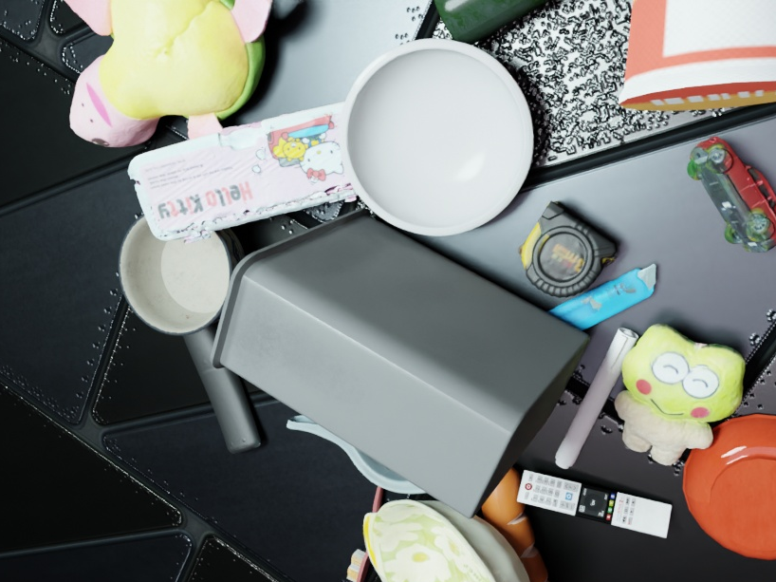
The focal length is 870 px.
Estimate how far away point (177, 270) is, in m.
0.768
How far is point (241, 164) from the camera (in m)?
0.699
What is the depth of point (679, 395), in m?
0.653
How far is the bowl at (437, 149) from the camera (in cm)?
68.2
